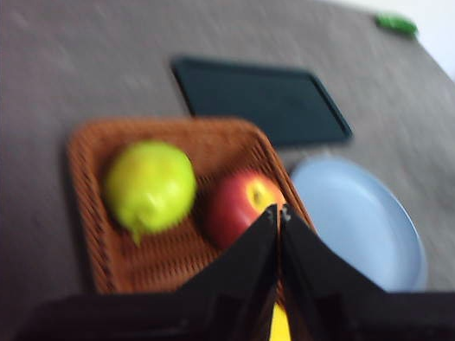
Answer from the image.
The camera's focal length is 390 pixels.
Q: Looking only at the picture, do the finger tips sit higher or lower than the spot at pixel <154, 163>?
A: In the picture, the finger tips appear lower than the spot at pixel <154, 163>.
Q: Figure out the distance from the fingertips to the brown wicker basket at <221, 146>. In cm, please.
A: The distance from the fingertips to the brown wicker basket at <221, 146> is 29.3 cm.
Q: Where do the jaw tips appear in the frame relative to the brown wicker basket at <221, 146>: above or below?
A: In the frame, the jaw tips are below the brown wicker basket at <221, 146>.
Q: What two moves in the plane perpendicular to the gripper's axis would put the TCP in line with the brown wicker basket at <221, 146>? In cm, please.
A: In the gripper's own frame, pointing the fingers straight at the brown wicker basket at <221, 146> calls for a shift of 6.1 cm to the left and 8.4 cm down.
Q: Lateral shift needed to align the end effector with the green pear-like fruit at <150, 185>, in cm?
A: To line the gripper up with the green pear-like fruit at <150, 185>, it needs to move 9.7 cm to the left.
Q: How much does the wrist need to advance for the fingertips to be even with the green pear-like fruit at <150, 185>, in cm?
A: Along where the gripper points, the separation between its tips and the green pear-like fruit at <150, 185> is 15.1 cm.
